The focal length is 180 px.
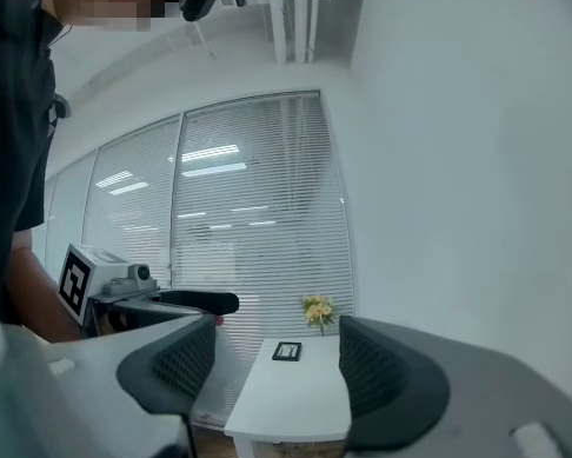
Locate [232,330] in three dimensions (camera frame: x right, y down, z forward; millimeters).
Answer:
(-314, 607, 949)

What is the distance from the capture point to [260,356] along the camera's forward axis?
0.716 meters

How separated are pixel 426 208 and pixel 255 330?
1.105 m

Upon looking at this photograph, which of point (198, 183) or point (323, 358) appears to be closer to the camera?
point (323, 358)

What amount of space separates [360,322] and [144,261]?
143.4 centimetres

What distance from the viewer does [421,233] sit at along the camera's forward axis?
772 millimetres

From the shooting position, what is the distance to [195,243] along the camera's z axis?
1.052 metres

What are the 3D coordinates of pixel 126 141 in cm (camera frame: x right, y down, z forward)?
(-151.9, -84.9, 123.8)

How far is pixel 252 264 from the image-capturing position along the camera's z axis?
101.8cm

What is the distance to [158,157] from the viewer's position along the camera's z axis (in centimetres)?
117.9

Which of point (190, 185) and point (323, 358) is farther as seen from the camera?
point (190, 185)

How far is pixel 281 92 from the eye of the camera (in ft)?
3.988

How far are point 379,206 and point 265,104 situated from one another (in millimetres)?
1139

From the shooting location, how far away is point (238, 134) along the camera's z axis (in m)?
1.188

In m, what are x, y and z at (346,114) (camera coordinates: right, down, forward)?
(0.454, -0.837, 1.154)

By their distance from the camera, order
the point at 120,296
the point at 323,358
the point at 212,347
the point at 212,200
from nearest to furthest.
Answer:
the point at 212,347 < the point at 120,296 < the point at 323,358 < the point at 212,200

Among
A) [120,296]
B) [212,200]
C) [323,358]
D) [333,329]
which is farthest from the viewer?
[212,200]

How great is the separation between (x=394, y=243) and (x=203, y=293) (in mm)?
1089

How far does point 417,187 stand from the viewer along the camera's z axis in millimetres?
776

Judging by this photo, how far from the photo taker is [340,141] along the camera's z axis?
1111 millimetres

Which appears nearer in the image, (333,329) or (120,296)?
(120,296)

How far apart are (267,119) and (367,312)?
1456 mm

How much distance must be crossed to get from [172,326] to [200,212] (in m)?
1.156
